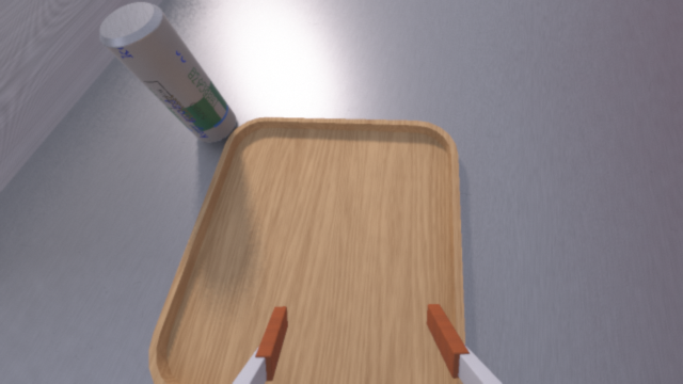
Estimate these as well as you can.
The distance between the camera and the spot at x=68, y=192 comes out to 32.4 centimeters.
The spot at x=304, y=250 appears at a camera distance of 25.2 centimeters.
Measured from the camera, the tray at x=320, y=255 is 24.8 centimeters away.
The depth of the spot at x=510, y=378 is 19.5 centimeters.
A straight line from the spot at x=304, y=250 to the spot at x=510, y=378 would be 18.3 centimeters long.
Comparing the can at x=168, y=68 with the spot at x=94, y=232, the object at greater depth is the spot at x=94, y=232.
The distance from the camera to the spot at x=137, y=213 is 29.8 centimeters.
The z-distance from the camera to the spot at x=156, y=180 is 31.4 centimeters.
